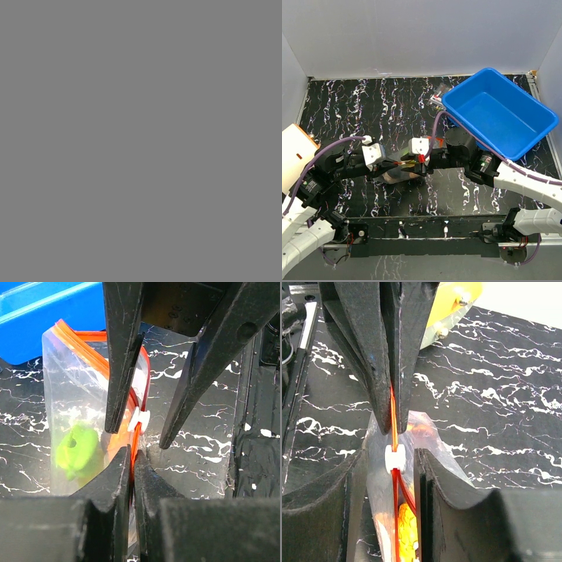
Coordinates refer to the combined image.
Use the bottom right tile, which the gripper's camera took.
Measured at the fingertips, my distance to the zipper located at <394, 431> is 16 mm.
